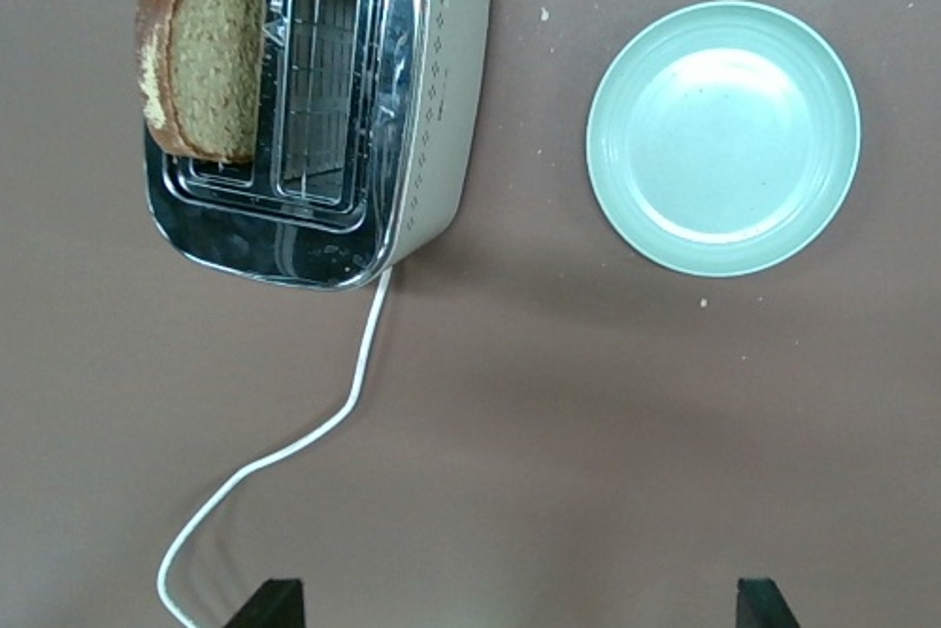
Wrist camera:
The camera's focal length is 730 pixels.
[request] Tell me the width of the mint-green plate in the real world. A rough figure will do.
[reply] approx. 198 millimeters
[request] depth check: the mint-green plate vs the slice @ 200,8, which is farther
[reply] the mint-green plate
